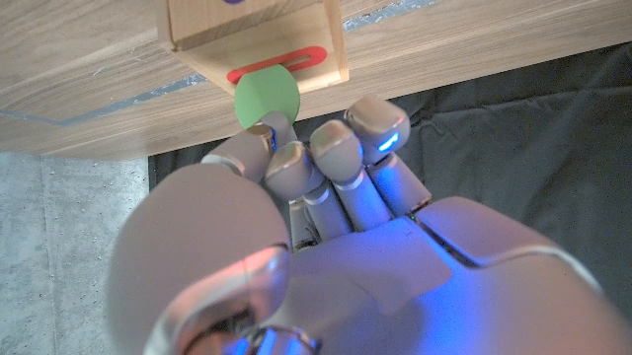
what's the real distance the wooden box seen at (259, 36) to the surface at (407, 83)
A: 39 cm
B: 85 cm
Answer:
A
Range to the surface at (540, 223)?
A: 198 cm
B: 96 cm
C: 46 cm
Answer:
C
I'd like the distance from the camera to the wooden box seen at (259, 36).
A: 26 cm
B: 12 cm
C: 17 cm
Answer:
B
